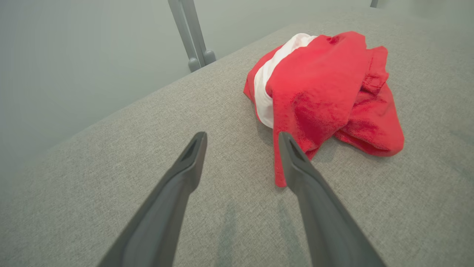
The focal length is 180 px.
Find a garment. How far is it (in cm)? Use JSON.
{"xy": [316, 89], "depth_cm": 14.7}
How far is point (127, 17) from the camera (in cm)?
47.2
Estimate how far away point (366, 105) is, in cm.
18.3
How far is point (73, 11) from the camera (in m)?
0.400
